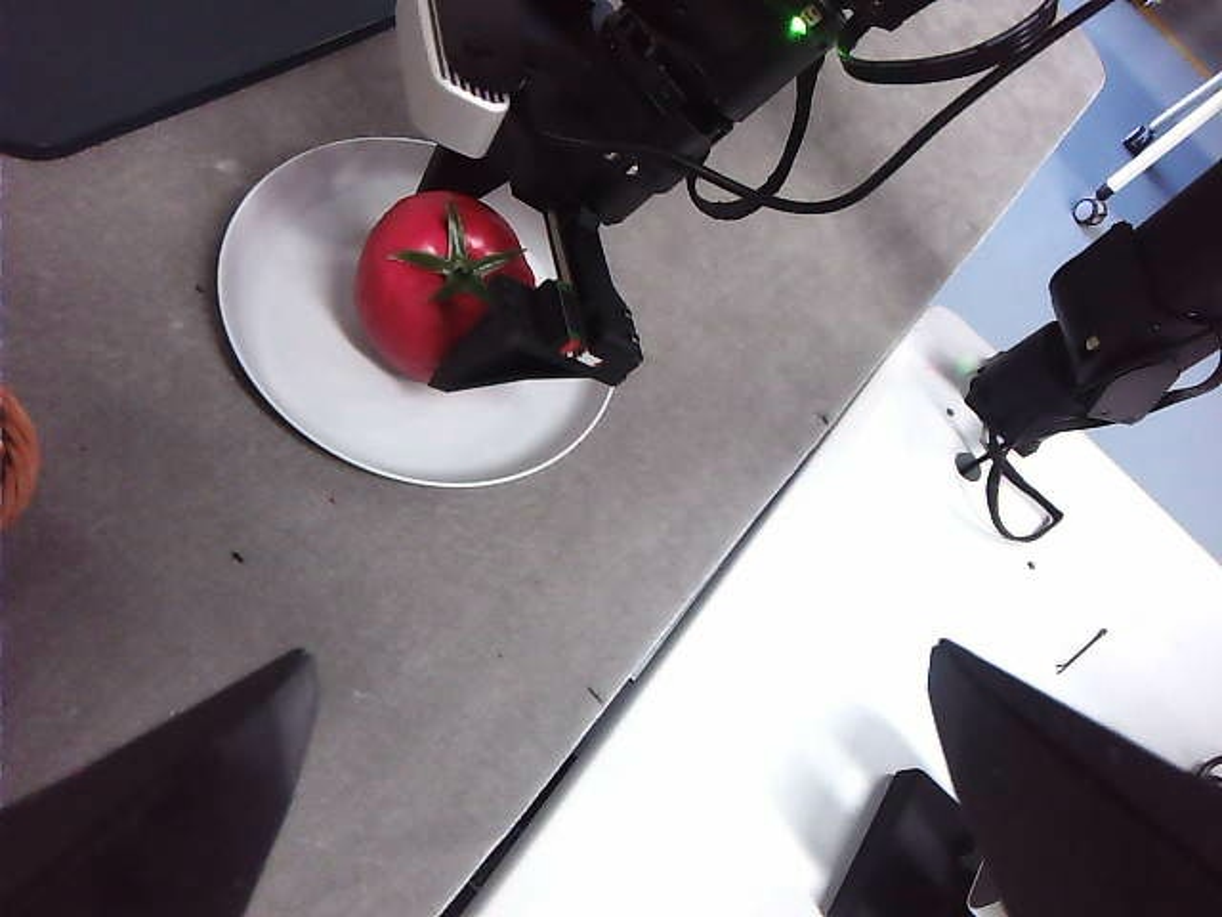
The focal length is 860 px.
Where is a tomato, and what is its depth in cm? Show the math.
Location: (430, 258)
Edge pixels: (367, 332), (498, 215)
Apparent size = √((498 − 367)² + (332 − 215)²) = 176 px
Physical size ≈ 7.5 cm
Depth = focal length × physical size / apparent size = 860 × 7.5 / 176 = 36.6 cm
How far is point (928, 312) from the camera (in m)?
0.60
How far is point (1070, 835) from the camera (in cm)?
8.8
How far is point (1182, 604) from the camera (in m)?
0.58
